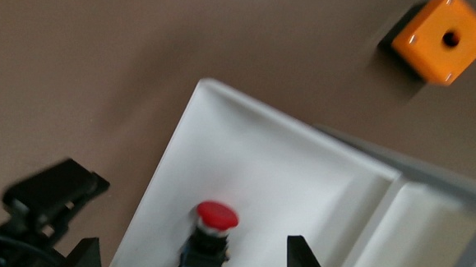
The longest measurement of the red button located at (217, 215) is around 4 centimetres.
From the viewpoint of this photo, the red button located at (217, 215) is 30 centimetres away.
